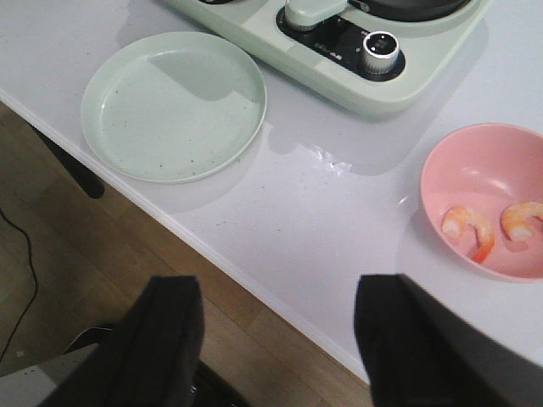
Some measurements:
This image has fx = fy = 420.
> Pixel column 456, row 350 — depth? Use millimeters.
around 76 millimeters
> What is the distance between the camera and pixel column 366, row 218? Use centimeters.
around 38.5 centimeters
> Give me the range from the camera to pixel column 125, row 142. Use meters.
around 0.419 meters
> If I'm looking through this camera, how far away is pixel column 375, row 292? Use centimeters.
around 10.3 centimeters
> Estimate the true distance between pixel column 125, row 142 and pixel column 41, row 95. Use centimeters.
around 12.3 centimeters
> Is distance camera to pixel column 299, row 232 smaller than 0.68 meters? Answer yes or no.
yes
